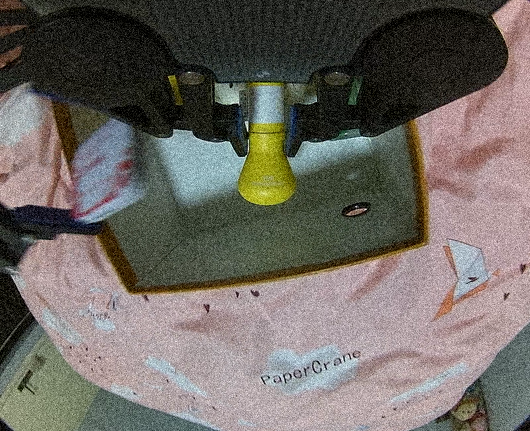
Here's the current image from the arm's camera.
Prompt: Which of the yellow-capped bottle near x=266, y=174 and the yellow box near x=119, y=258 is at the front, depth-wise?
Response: the yellow-capped bottle

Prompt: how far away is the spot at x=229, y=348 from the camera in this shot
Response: 34.1cm

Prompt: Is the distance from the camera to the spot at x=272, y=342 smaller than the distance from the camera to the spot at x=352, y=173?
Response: no

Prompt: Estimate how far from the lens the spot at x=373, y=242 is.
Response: 12.5cm

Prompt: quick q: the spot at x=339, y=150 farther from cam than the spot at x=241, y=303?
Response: no

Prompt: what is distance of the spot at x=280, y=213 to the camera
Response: 22.6cm

